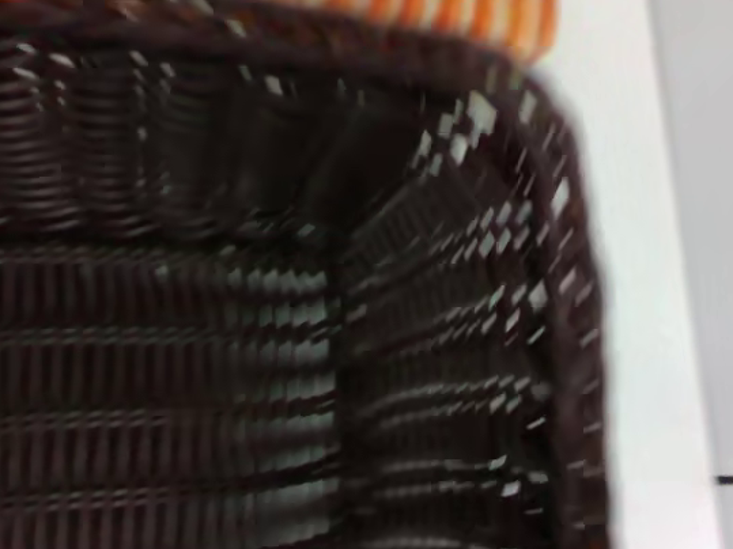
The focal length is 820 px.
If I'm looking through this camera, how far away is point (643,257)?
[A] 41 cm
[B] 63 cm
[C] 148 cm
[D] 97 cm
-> [A]
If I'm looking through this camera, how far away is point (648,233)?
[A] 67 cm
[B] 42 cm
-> [B]
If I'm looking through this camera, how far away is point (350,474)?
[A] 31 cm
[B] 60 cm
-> [A]
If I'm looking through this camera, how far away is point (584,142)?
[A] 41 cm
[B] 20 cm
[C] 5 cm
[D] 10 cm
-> [A]
